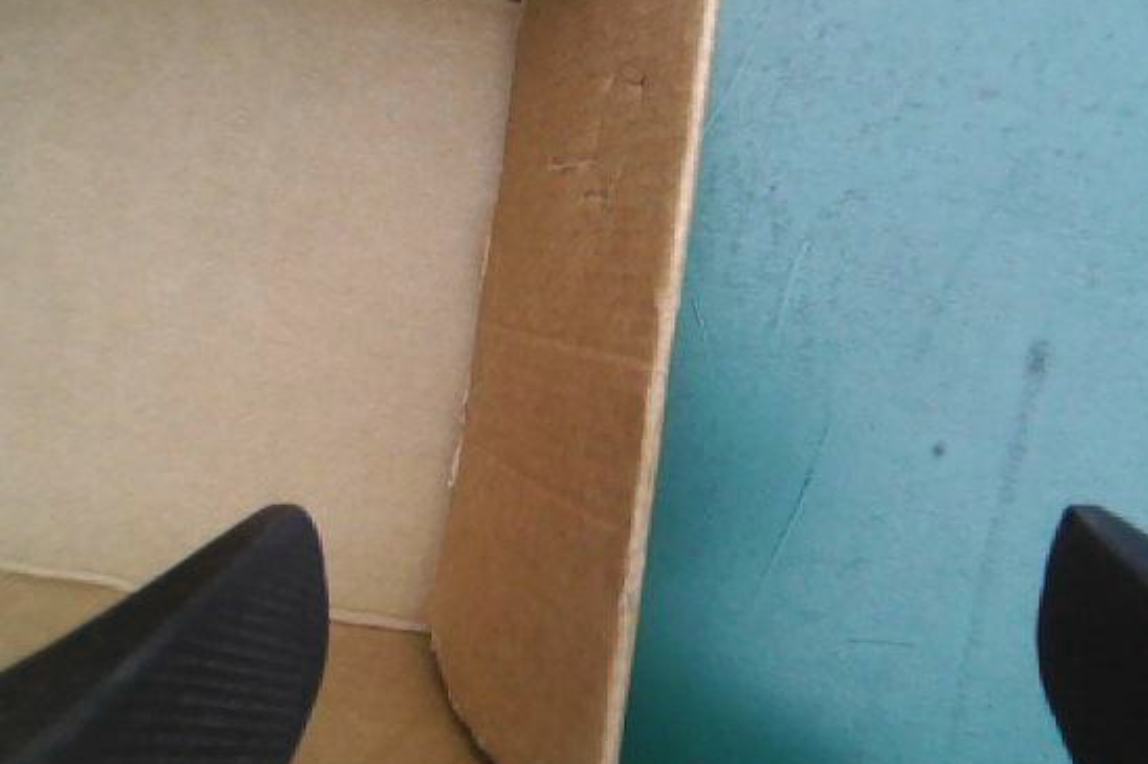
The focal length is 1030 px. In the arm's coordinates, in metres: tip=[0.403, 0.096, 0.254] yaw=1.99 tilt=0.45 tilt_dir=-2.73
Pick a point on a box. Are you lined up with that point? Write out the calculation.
Box: pixel (350, 120)
Spot straight below the gripper: (669, 475)
Error right in the picture ≈ -0.091 m
Error up in the picture ≈ 0.098 m
Picture right, in the arm's axes = (cos(yaw), sin(yaw)) = (cos(1.99), sin(1.99)) = (-0.407, 0.913)
Picture up, in the arm's axes = (-sin(yaw), cos(yaw)) = (-0.913, -0.407)
Move = error right · picture right + error up · picture up = -0.091 · (-0.407, 0.913) + 0.098 · (-0.913, -0.407) = (-0.052, -0.123) m
New position = tip + move = (0.403, 0.096) + (-0.052, -0.123) = (0.351, -0.027) m
Length of the move = √((-0.052)² + (-0.123)²) = 0.134 m
Lined up (within 0.02 m)? 0.134 ≥ 0.02, so no
